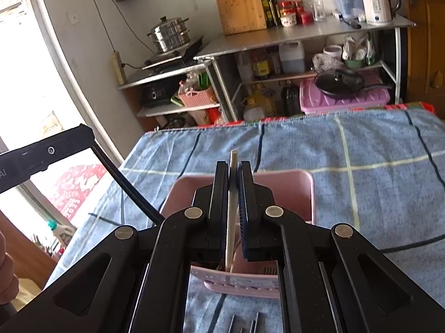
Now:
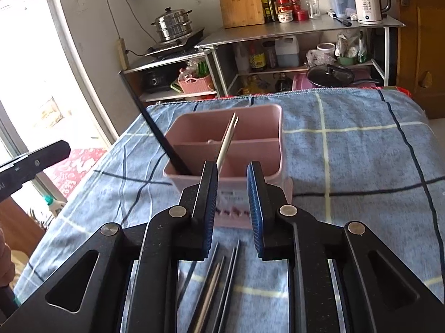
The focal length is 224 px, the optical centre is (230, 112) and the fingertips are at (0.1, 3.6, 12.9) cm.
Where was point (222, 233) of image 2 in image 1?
[238, 303]
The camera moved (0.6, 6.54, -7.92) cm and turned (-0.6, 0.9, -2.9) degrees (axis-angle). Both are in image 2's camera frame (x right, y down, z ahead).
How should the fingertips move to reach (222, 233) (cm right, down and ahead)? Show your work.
Same point in image 1: (238, 303)
Lens distortion: too large to triangulate
Estimated depth ≈ 28.4 cm
Right of the camera ≈ -1.1 cm
Down from the camera ≈ 17.1 cm
Offset = (right, down, depth) - fingertips = (-1.1, 17.1, 28.4) - (0.1, 3.6, 12.9) = (-1.2, 13.5, 15.5) cm
Between the fingers? no
